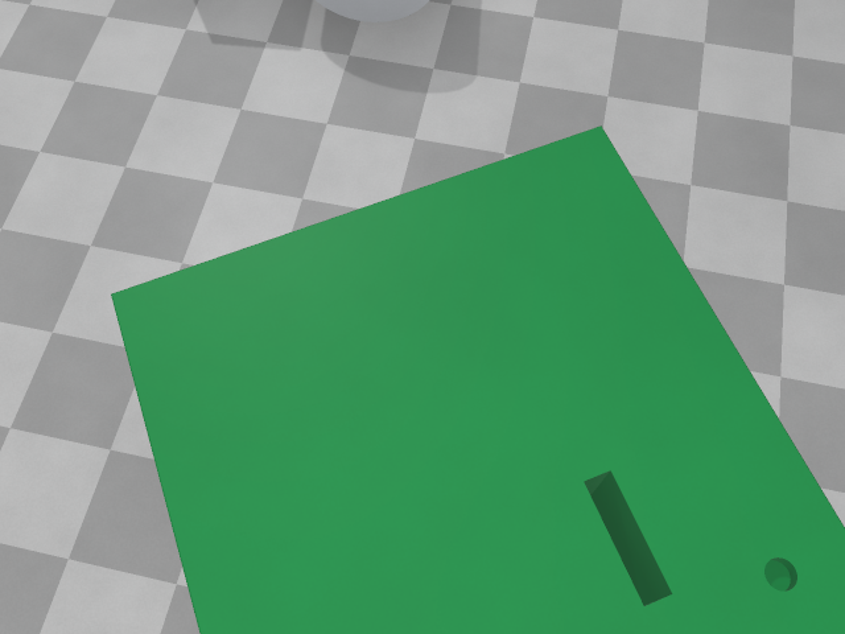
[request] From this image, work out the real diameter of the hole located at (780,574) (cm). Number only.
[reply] 0.9
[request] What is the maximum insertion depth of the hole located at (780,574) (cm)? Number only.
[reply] 0.5
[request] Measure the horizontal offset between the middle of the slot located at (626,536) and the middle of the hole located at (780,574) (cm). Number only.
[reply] 4.1
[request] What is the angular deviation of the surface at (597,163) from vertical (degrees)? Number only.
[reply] 90
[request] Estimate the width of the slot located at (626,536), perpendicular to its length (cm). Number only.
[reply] 0.8
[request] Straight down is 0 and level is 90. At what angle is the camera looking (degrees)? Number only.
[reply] 25
